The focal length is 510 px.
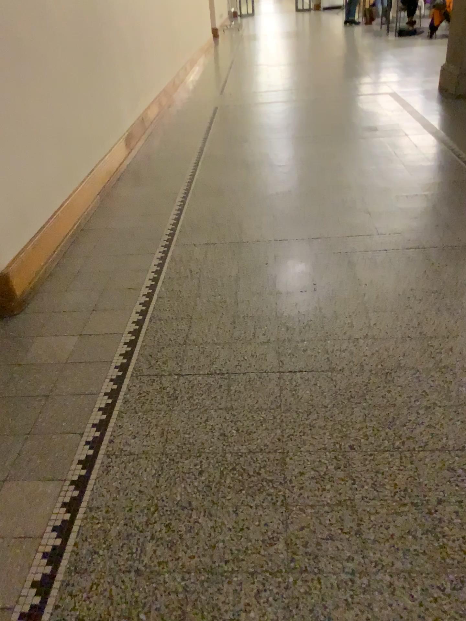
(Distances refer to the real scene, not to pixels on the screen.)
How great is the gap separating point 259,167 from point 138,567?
329cm

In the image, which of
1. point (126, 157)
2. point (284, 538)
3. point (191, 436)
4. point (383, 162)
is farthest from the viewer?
point (126, 157)

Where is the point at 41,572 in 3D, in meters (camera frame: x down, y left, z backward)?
(0.72, 0.51, -1.38)

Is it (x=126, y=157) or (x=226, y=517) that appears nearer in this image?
(x=226, y=517)

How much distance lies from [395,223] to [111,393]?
6.39 ft

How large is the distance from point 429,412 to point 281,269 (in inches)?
45.9

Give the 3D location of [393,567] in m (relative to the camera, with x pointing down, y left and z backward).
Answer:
(0.67, -0.41, -1.31)

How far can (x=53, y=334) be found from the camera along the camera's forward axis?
2.33m

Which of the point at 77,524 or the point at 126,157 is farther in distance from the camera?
the point at 126,157

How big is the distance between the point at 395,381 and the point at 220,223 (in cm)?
170

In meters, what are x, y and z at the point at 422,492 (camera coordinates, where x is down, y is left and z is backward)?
(0.55, -0.55, -1.49)

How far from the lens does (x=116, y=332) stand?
2311 millimetres

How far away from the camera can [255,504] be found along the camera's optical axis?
4.90 ft

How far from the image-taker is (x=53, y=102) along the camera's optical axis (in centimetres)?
309

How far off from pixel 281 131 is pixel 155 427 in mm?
3840

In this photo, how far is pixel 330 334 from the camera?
2.16m

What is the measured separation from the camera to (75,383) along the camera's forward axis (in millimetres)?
2033

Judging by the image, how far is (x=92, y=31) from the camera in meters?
3.92

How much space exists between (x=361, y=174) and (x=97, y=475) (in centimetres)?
294

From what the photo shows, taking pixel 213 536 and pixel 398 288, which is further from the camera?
pixel 398 288

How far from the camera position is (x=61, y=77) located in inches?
127

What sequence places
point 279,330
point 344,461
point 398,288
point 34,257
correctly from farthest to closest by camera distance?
point 34,257, point 398,288, point 279,330, point 344,461

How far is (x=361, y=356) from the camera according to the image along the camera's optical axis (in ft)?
6.64
